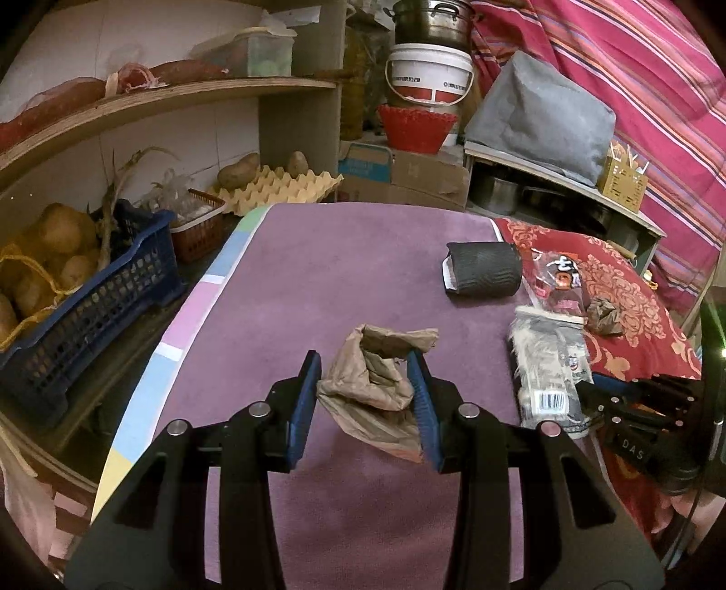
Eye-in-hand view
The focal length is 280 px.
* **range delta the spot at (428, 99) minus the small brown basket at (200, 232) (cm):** 36
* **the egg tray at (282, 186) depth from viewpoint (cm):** 63
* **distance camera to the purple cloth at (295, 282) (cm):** 28
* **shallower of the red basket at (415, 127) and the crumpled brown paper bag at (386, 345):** crumpled brown paper bag
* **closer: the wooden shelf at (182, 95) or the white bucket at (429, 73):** wooden shelf
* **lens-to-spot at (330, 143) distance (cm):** 68
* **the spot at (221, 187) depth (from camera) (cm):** 60
